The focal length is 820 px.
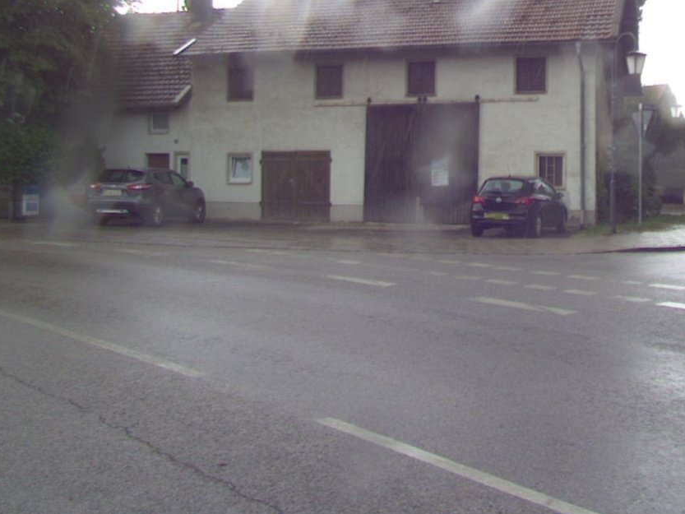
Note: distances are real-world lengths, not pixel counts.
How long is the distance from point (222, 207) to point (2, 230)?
6.63 m

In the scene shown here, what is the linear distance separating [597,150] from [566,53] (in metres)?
2.89

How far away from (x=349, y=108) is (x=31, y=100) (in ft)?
29.7

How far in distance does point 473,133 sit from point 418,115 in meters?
1.81

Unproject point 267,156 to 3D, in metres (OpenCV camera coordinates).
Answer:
(-2.30, -3.12, 26.64)

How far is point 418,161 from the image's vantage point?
2463cm

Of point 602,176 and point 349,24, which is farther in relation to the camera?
point 349,24

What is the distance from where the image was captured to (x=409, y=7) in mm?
26616

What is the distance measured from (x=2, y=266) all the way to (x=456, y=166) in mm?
13210

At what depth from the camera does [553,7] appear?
78.3 feet

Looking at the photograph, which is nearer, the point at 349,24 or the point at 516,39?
the point at 516,39

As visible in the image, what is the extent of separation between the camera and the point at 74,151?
1055 inches

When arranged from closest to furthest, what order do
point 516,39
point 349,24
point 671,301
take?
1. point 671,301
2. point 516,39
3. point 349,24

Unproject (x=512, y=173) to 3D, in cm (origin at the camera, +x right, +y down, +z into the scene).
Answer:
(497, -234, 2347)

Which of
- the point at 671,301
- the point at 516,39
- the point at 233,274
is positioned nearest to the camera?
the point at 671,301

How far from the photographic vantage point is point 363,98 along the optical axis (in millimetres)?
25251

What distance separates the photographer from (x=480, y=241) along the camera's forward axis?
18.9 meters

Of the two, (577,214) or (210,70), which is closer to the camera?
(577,214)

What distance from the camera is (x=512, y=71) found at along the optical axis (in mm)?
23279

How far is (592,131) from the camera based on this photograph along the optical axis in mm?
22413

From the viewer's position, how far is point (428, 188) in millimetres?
24504

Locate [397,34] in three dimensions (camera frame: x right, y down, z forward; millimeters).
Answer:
(1691, -6589, 24641)

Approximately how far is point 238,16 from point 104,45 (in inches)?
181
